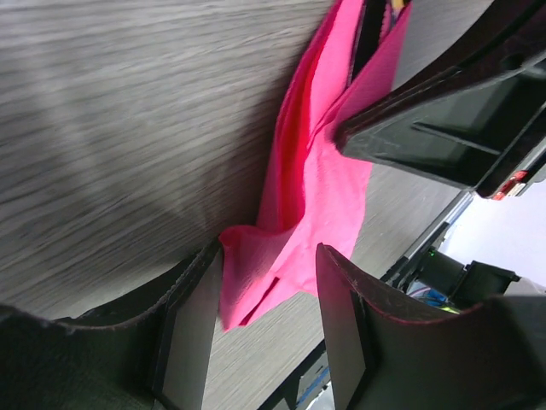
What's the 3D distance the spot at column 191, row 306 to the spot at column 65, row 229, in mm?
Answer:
44 mm
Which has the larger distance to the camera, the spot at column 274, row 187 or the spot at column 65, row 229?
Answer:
the spot at column 274, row 187
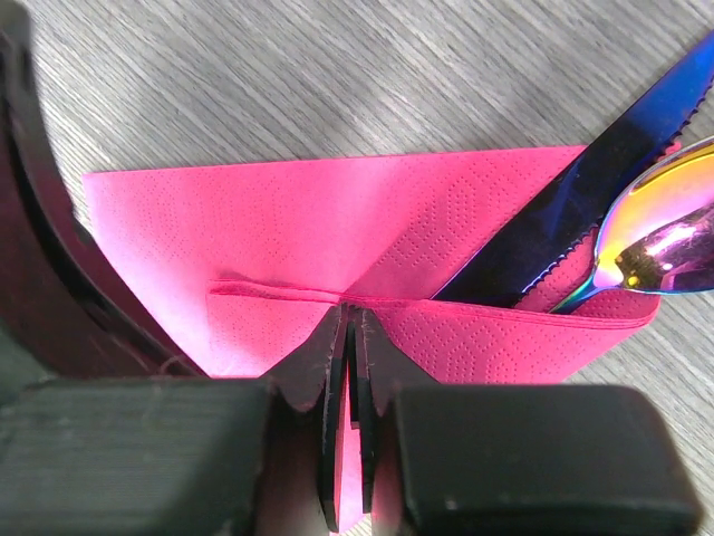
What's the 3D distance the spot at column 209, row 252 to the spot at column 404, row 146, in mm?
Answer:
81 mm
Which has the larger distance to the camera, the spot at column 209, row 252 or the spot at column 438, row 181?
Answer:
the spot at column 209, row 252
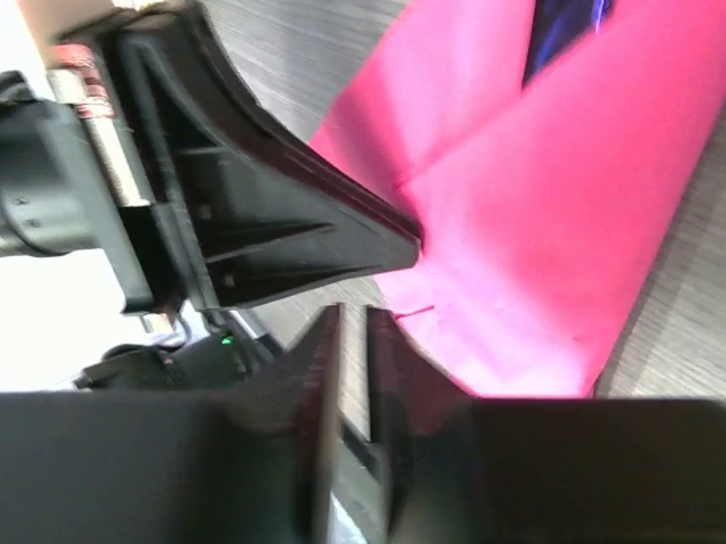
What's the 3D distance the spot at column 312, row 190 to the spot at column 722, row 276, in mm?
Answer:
121 mm
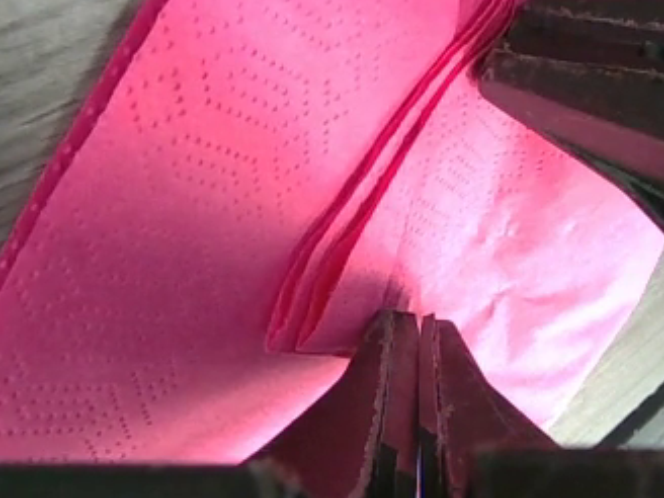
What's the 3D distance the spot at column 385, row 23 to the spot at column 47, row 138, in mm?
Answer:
43 mm
